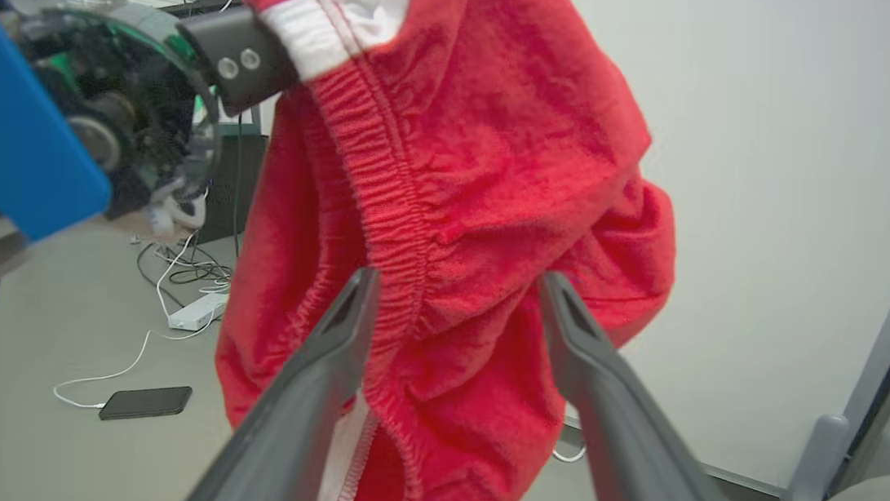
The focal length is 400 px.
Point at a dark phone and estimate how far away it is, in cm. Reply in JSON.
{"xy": [162, 401], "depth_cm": 85.7}
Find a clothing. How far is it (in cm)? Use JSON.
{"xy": [449, 179], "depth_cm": 11.0}
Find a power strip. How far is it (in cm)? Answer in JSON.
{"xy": [202, 311], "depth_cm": 119.0}
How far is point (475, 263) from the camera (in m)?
0.108
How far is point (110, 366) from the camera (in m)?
0.955
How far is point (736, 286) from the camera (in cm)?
59.0
